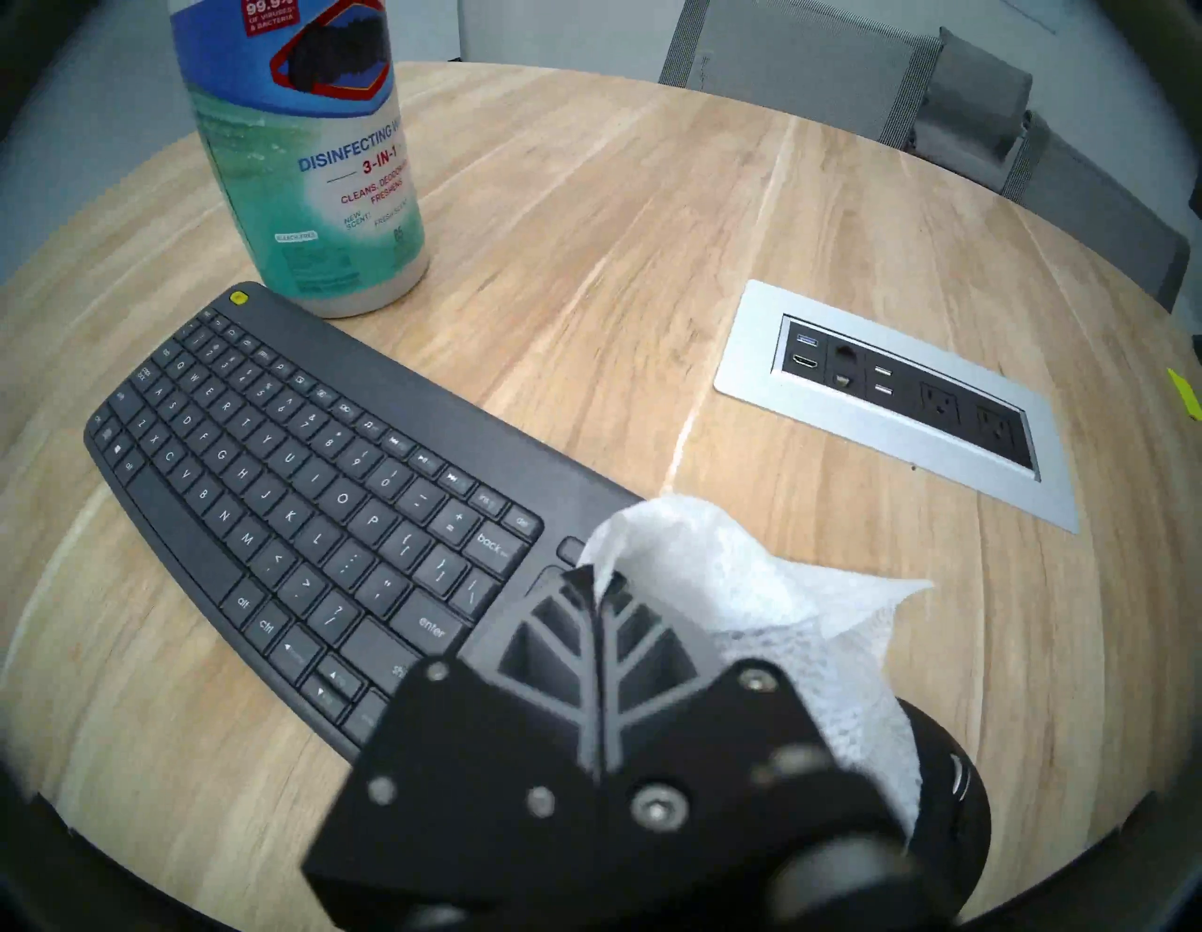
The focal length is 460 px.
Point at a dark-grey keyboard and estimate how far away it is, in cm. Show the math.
Pixel: (348, 516)
Edges: (201, 609), (439, 388)
Span in the image = sqrt((439 - 201)^2 + (609 - 388)^2) = 325 px
True span ≈ 13.7 cm
Depth = focal length * true span / span in the image = 460 * 13.7 / 325 = 19.4 cm
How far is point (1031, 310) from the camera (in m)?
0.357
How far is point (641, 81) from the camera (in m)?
0.606
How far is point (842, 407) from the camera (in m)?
0.256
